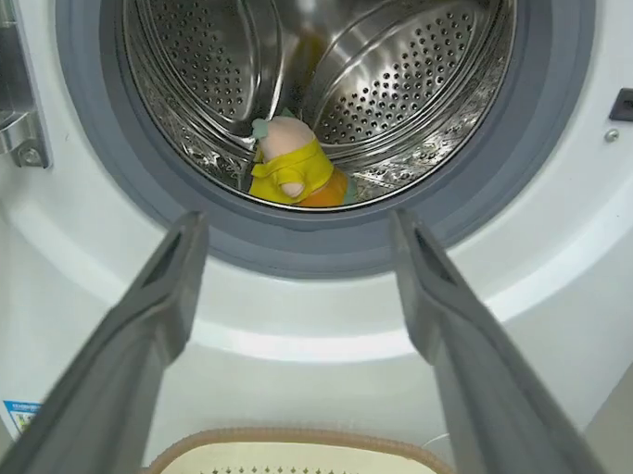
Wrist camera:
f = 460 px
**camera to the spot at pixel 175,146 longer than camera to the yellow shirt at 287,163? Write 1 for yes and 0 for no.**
0

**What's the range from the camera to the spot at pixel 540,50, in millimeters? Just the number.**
279

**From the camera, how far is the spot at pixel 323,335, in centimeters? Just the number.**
41.7

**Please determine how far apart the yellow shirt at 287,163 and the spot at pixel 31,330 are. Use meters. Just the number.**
0.290

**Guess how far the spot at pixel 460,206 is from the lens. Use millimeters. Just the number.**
343

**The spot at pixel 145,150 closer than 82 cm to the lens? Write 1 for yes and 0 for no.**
1

